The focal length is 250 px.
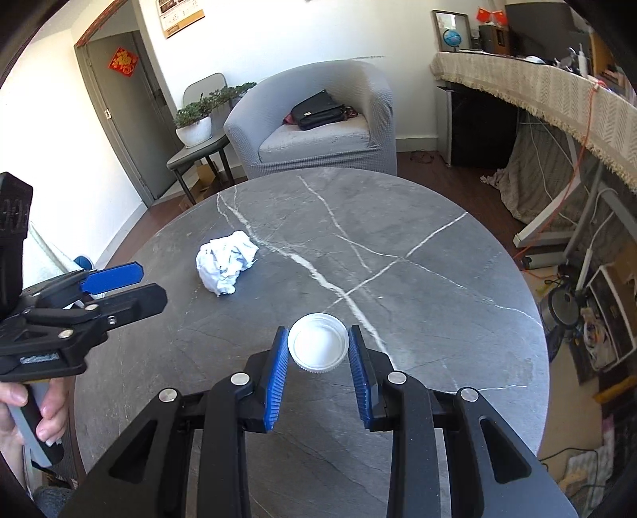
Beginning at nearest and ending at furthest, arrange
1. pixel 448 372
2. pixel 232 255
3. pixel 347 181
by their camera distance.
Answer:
1. pixel 448 372
2. pixel 232 255
3. pixel 347 181

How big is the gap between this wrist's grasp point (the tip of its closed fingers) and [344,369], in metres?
0.03

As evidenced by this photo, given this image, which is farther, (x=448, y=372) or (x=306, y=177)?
(x=306, y=177)

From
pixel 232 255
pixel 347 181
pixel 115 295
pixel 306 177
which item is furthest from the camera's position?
pixel 306 177

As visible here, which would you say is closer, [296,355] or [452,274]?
[296,355]

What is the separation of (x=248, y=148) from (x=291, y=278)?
3.077 feet

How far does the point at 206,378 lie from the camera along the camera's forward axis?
15.1 cm

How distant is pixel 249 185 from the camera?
0.34m

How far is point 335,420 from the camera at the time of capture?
11.9 centimetres

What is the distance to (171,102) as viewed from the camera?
3.956 feet

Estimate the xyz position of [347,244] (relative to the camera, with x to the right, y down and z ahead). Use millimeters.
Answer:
(25, -21, 209)

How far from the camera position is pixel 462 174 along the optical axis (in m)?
1.14

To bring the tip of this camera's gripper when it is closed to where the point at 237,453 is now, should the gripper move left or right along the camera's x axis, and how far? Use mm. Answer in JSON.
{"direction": "left", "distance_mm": 20}

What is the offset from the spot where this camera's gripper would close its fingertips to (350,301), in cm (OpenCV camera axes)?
(2.2, -1.4, 4.1)

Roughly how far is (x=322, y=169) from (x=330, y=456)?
32.1cm

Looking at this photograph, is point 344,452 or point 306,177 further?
point 306,177

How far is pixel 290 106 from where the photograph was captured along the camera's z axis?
1.14 m

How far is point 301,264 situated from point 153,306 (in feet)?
0.40

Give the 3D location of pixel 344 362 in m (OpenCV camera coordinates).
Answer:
(0.016, 0.057, 0.141)

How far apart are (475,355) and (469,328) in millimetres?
19

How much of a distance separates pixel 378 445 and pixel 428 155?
1639 millimetres

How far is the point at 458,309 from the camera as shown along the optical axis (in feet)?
0.47

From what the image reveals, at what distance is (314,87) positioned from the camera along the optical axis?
1085 millimetres

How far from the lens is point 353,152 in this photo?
895 mm

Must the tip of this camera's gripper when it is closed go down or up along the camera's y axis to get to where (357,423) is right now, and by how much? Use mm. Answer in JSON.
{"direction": "down", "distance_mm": 49}

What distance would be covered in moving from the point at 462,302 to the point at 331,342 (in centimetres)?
9.7

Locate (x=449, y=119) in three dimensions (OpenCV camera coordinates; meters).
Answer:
(0.709, -0.804, 0.993)
